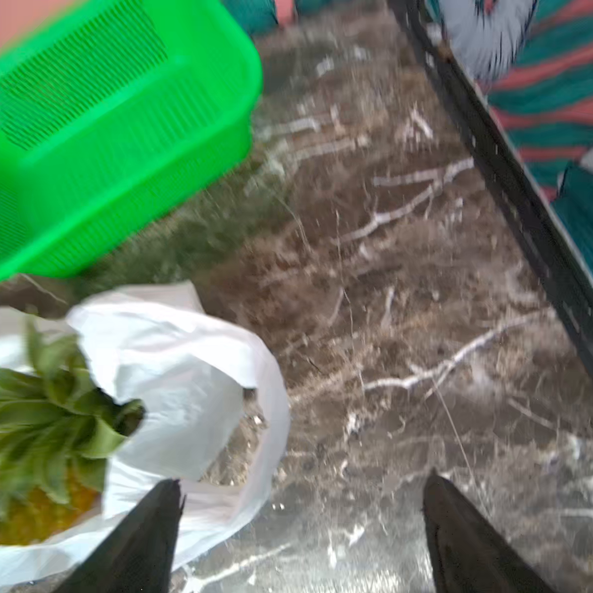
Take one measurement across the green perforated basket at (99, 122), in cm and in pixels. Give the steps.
Real span ≈ 26.0 cm
Edges: (22, 41), (145, 224)
Span in the image = √((145 − 22)² + (224 − 41)²) = 220 px
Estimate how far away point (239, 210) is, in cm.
41.7
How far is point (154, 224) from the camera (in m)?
0.428
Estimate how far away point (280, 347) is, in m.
0.365
